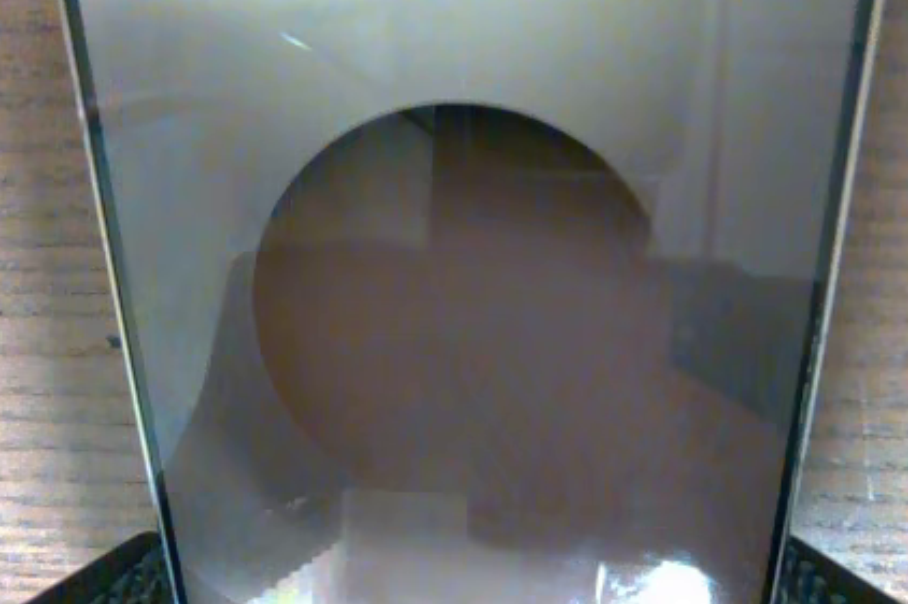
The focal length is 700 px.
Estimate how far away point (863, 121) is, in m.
0.076
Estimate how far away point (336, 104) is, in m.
0.076
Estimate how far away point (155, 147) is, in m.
0.079
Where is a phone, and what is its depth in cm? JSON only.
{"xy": [474, 157], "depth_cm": 7.7}
